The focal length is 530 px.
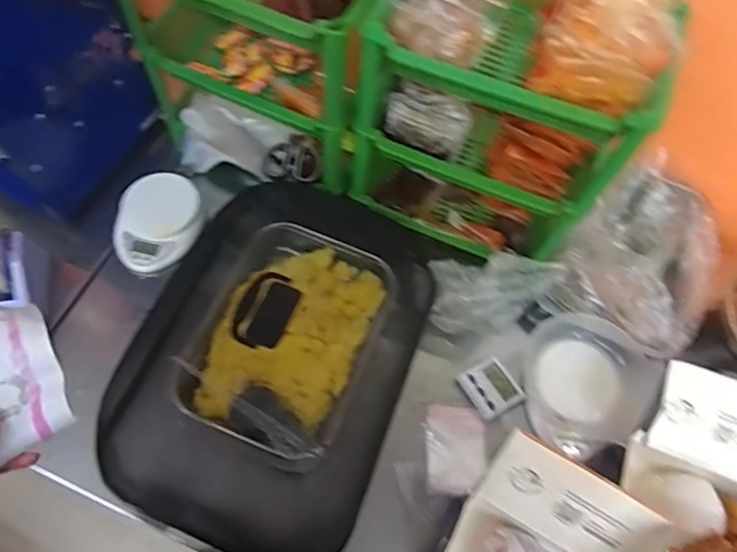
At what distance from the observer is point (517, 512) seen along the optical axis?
57.4 cm

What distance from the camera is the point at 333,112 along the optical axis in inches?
24.97

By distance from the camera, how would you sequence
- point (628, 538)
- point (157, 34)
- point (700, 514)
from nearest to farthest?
point (628, 538), point (700, 514), point (157, 34)

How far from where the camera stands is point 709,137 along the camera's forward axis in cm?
78.9

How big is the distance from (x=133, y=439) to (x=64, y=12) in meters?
0.534

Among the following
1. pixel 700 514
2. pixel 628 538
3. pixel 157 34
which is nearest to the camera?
pixel 628 538

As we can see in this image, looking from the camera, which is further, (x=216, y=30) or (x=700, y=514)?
(x=216, y=30)

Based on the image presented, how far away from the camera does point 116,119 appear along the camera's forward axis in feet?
2.595

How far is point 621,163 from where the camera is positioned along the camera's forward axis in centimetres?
53.1

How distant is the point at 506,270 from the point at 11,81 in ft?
2.157

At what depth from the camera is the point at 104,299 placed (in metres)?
0.757

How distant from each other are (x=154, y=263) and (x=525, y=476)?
56.8cm

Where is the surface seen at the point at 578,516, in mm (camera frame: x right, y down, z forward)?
(225, 259, 572)

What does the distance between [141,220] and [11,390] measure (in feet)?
1.336

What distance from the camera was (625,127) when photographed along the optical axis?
0.500 m

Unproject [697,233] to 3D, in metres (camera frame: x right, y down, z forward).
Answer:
(0.457, -0.058, 0.755)

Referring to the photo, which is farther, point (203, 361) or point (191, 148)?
point (191, 148)

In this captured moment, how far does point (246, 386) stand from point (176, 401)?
0.085m

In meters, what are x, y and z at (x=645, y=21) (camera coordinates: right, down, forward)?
(0.252, -0.232, 0.499)

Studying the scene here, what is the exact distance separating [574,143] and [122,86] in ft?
2.060

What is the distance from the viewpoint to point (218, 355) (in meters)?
0.686

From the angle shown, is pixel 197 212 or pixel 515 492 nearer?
pixel 515 492

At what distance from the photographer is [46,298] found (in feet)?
2.482
